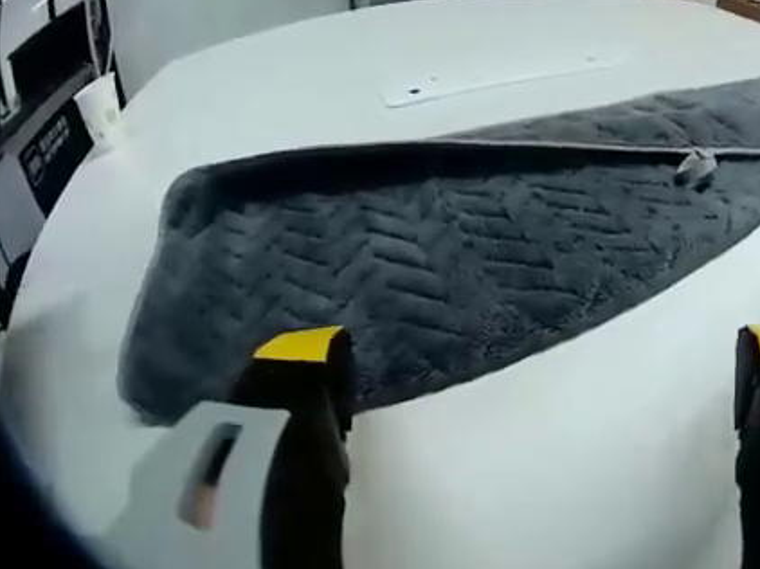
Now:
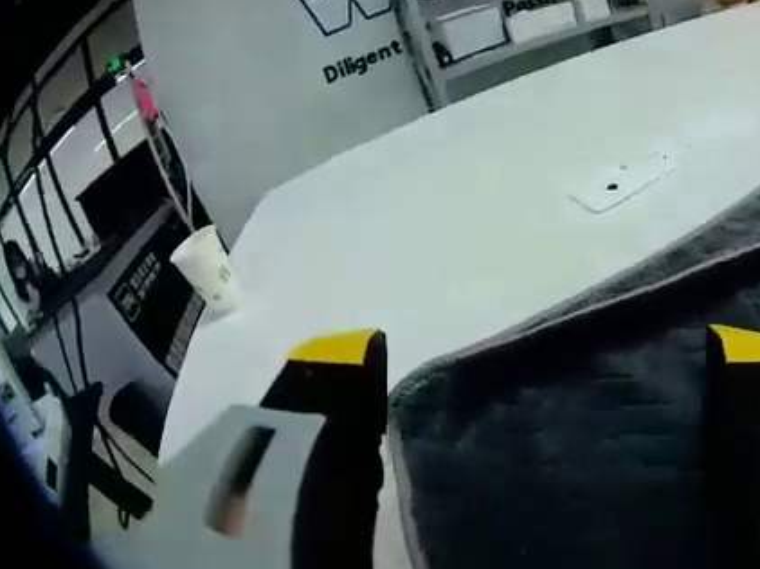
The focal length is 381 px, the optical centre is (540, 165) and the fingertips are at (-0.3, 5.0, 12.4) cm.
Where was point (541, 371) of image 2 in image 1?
[265, 195]
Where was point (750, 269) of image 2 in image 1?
[448, 160]
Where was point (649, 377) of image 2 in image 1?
[326, 218]
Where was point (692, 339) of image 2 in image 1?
[375, 202]
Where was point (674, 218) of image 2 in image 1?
[441, 124]
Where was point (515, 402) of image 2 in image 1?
[241, 210]
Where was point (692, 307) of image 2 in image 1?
[385, 177]
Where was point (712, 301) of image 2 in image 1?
[404, 178]
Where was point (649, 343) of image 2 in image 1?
[347, 196]
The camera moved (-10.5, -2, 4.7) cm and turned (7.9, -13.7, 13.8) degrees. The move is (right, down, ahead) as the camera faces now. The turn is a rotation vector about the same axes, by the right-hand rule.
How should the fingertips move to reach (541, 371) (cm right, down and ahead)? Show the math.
Match in image 1: (265, 195)
Lens distortion: too large to triangulate
Estimated depth ≈ 16.1 cm
Right of the camera ≈ 0.0 cm
Down from the camera ≈ 9.7 cm
From the fingertips = (right, down, depth) − fingertips = (0.0, 9.7, 16.1) − (-0.3, 5.0, 12.4) = (0.3, 4.7, 3.7) cm
Between the fingers? no
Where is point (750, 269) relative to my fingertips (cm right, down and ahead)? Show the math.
Match in image 1: (448, 160)
Lens distortion: too large to triangulate
Estimated depth ≈ 17.3 cm
Right of the camera ≈ 11.0 cm
Down from the camera ≈ 5.5 cm
From the fingertips = (right, down, depth) − fingertips = (11.0, 5.5, 17.3) − (-0.3, 5.0, 12.4) = (11.3, 0.5, 4.9) cm
Between the fingers? no
